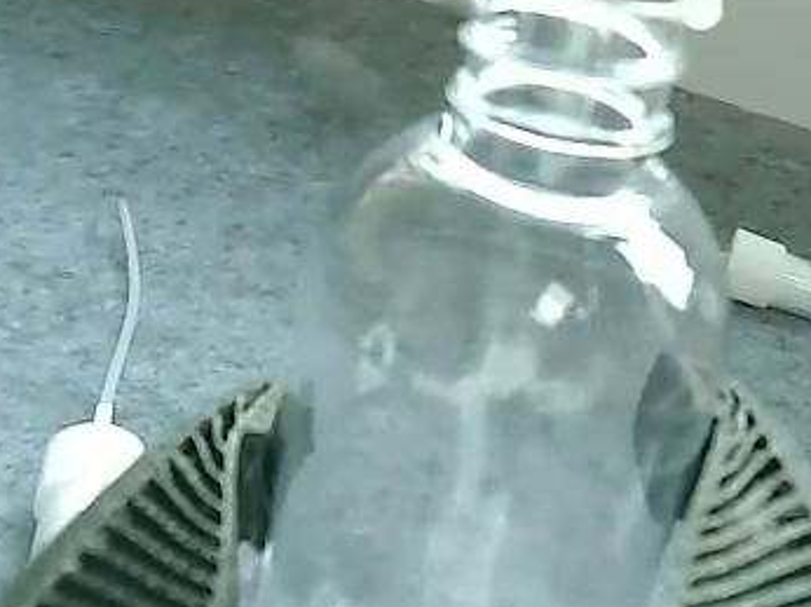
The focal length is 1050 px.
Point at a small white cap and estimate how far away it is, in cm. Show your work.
Position in the image: (769, 277)
Edges: (777, 308), (798, 256)
Size in pixels = sqrt((798 - 777)^2 + (308 - 256)^2) = 56 px
Real size ≈ 1.8 cm
Distance = focal length * real size / size in pixels = 1050 * 1.8 / 56 = 33.8 cm
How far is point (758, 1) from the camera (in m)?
0.45
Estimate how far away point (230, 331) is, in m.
0.31
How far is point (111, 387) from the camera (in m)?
0.28
